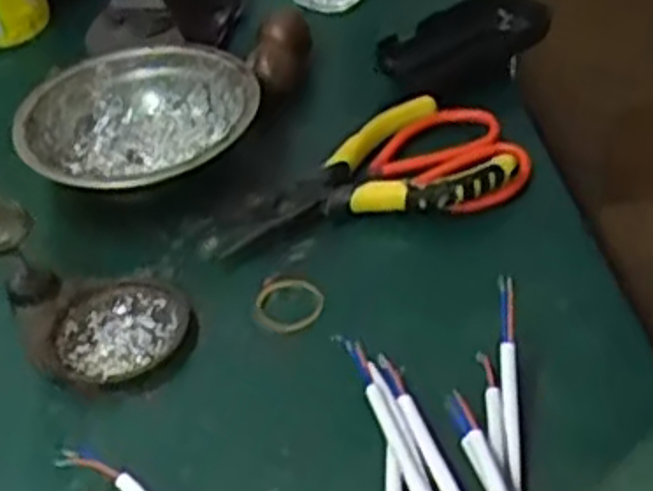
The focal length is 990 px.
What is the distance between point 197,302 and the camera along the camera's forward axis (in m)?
0.46

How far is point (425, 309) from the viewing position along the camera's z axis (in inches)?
17.62

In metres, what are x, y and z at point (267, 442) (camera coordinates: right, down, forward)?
(-0.024, 0.080, 0.402)

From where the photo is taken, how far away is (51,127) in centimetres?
53.6

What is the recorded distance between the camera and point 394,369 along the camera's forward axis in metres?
0.41

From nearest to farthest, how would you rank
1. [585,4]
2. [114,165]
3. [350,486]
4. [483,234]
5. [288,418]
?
[350,486] < [288,418] < [483,234] < [114,165] < [585,4]

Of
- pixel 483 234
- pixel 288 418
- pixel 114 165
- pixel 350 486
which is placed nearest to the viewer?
pixel 350 486

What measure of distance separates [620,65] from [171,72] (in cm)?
62.1

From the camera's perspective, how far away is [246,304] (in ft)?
1.52

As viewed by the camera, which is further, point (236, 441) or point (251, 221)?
point (251, 221)

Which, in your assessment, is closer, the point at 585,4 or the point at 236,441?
the point at 236,441

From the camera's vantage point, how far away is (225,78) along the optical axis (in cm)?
54.6

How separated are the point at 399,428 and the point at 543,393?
0.07 meters

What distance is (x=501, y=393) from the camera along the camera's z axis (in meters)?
0.40

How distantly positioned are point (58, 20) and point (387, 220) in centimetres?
38.1

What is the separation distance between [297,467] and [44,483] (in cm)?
10.2

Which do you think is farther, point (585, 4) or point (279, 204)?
point (585, 4)

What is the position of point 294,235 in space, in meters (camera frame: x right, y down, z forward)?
(-0.016, -0.005, 0.491)

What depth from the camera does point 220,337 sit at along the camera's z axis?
451 mm

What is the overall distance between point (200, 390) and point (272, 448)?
0.05 m

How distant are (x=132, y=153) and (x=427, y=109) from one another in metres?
0.16

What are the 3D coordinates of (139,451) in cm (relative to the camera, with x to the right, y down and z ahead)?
(-7.6, 8.3, 40.1)

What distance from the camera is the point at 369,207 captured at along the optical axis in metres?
0.49
